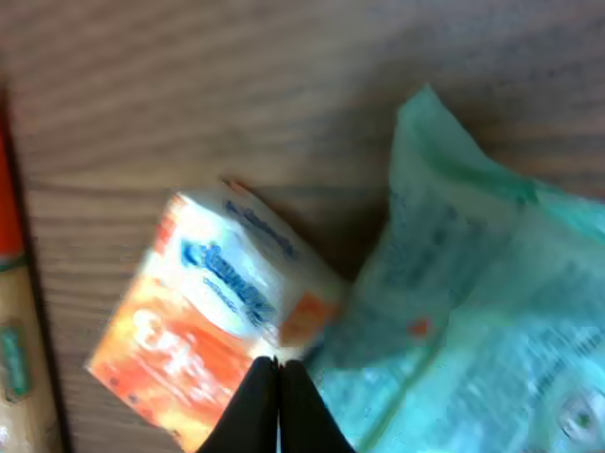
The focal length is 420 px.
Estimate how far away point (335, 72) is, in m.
0.111
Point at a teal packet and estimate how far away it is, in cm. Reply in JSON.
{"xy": [513, 318], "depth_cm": 8.9}
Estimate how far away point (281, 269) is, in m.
0.102
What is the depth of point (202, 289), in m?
0.107
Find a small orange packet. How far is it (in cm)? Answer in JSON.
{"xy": [209, 334], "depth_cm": 11.0}
